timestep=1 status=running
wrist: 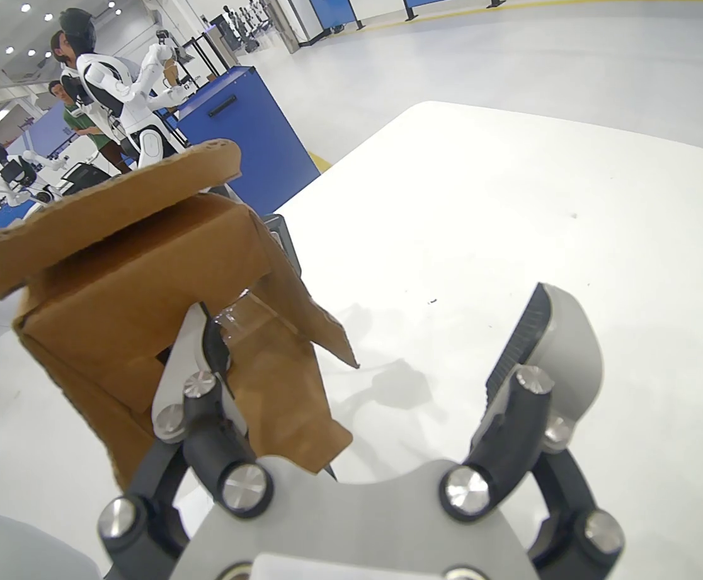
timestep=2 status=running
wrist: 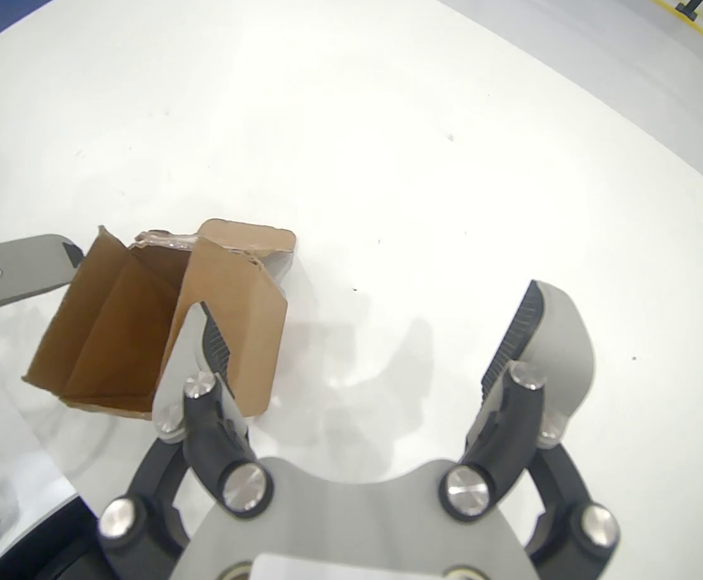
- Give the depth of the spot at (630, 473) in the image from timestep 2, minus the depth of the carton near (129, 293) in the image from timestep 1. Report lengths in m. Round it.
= 0.1
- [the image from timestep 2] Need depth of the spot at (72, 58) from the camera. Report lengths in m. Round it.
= 0.3
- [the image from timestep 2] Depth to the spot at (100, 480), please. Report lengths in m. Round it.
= 0.2
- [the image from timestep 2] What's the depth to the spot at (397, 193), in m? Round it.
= 0.3
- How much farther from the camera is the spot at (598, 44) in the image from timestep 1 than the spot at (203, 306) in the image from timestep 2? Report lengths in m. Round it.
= 1.6
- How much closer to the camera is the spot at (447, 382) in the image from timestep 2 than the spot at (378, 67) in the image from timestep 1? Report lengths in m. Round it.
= 2.8
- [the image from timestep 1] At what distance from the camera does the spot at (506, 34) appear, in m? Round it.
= 2.3
